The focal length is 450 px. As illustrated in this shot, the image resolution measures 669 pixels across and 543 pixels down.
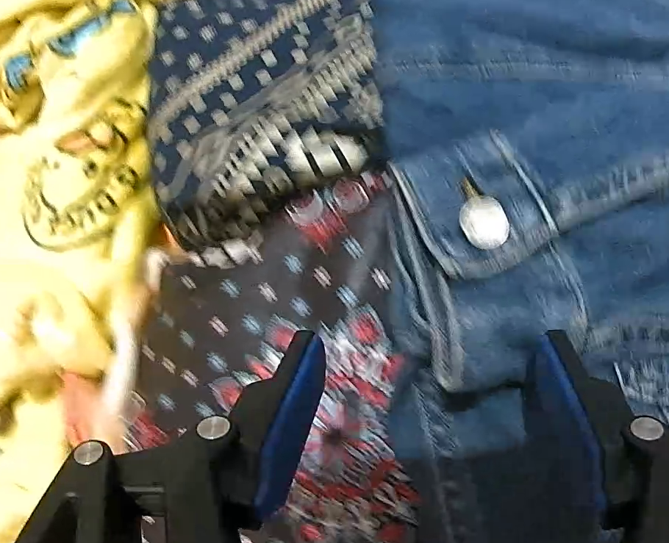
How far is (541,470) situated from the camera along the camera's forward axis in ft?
0.37

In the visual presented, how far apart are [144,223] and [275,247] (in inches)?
4.15

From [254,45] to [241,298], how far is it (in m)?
0.17

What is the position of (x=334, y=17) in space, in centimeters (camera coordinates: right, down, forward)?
(-0.6, -17.0, 27.2)

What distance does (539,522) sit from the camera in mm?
108

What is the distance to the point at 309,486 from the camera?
0.17 metres

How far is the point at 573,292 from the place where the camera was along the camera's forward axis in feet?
0.44

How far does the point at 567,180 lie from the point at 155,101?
243 millimetres

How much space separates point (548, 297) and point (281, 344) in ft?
0.35

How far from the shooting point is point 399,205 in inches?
6.54

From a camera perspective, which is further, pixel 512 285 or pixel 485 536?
pixel 512 285

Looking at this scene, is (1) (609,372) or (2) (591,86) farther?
(2) (591,86)

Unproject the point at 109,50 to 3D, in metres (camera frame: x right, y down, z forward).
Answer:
(-0.165, -0.144, 0.260)

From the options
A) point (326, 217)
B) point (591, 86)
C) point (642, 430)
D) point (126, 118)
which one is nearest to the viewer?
point (642, 430)

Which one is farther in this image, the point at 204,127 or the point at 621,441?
the point at 204,127

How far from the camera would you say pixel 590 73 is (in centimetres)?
16.2

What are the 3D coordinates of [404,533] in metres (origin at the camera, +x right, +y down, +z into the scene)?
(0.021, 0.099, 0.149)

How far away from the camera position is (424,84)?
0.575ft

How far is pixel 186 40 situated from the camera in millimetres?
278

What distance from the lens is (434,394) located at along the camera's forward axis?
14.5 cm

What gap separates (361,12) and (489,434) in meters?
0.26

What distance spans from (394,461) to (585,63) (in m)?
0.19

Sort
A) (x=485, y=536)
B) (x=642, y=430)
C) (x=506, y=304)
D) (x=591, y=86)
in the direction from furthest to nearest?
1. (x=591, y=86)
2. (x=506, y=304)
3. (x=485, y=536)
4. (x=642, y=430)
